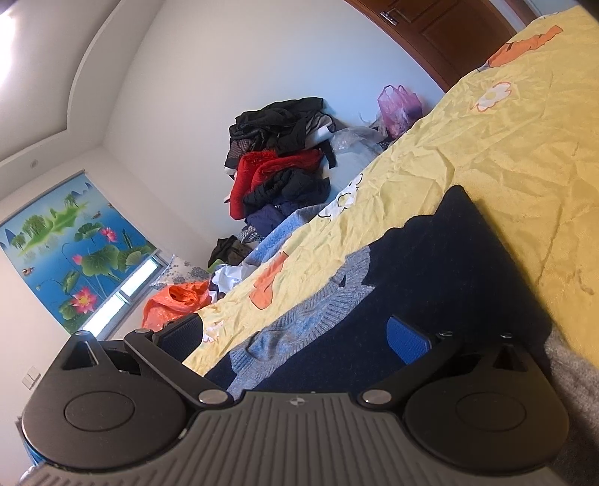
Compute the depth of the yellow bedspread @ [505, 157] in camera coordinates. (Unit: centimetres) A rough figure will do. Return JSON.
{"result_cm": 16}
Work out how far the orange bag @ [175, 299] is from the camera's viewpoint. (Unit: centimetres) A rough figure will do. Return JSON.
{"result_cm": 97}
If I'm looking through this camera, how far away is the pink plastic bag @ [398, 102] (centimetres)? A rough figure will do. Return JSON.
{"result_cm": 150}
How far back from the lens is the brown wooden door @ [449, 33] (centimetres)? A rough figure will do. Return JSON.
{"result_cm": 130}
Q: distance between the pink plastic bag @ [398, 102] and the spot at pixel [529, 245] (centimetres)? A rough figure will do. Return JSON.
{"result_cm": 176}
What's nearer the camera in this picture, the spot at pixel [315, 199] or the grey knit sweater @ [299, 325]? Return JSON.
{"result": "grey knit sweater @ [299, 325]"}
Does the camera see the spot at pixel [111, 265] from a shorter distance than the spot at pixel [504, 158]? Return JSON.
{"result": false}
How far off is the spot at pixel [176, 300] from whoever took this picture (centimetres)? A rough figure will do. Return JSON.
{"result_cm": 97}
